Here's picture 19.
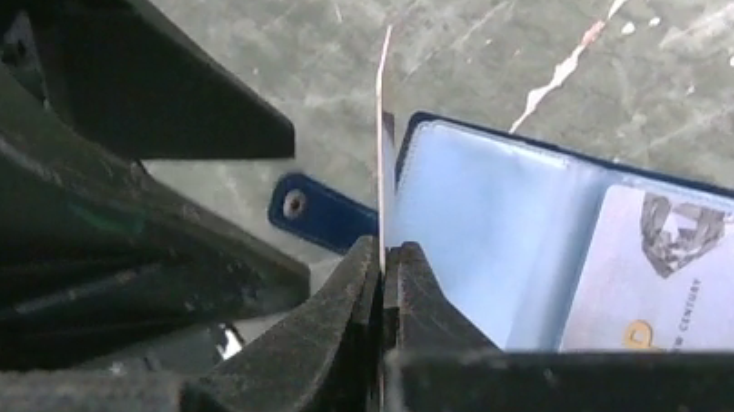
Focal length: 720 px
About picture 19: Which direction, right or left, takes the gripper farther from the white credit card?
left
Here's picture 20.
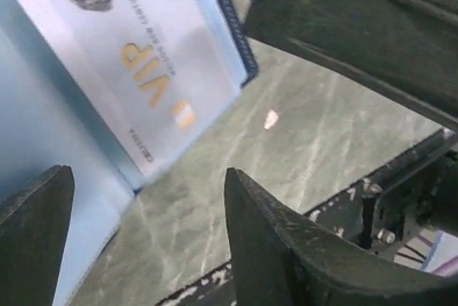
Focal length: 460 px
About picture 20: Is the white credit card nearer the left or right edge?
left
